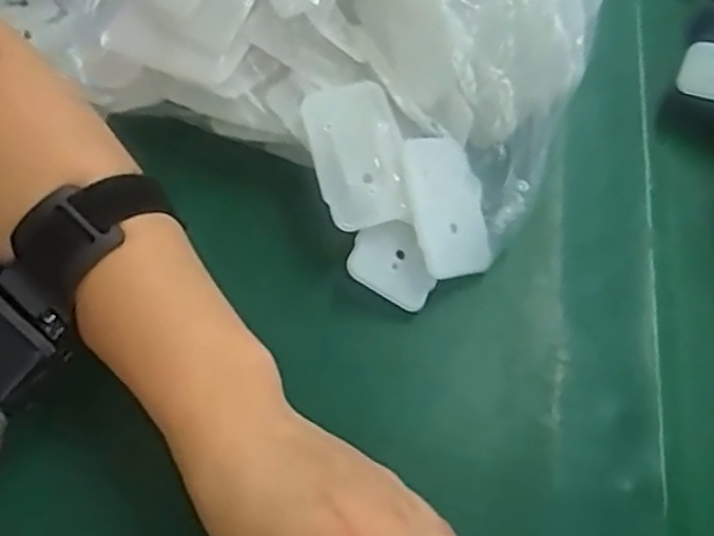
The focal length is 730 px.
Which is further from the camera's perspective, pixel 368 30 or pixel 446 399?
pixel 368 30

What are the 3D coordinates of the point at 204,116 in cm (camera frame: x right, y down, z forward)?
(-7.5, -7.5, 36.2)

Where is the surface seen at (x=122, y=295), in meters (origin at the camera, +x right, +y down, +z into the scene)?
(-0.090, 0.011, 0.282)

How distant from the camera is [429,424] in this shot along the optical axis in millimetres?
336

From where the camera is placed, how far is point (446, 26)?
0.344 metres

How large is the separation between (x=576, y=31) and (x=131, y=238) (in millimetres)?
224

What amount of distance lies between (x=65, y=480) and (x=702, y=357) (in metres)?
0.311

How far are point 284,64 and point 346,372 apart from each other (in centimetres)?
15.1

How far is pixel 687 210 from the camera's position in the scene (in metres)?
0.403

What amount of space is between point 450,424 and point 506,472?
33mm

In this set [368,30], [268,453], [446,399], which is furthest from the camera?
[368,30]

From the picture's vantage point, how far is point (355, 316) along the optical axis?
35.4cm

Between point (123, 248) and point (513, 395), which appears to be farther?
point (513, 395)

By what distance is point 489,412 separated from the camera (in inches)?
13.35

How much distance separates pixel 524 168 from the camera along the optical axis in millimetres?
343

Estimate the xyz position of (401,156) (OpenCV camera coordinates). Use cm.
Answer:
(2.2, -5.4, 35.4)

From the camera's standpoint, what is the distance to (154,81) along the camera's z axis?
0.359m

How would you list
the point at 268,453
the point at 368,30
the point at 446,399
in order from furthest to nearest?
the point at 368,30, the point at 446,399, the point at 268,453

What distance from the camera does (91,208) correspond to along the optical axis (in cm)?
29.2

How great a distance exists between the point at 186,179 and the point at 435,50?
0.140 meters

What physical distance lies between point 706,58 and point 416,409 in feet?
0.853

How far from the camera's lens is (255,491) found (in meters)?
0.256

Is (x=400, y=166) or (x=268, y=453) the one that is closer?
(x=268, y=453)
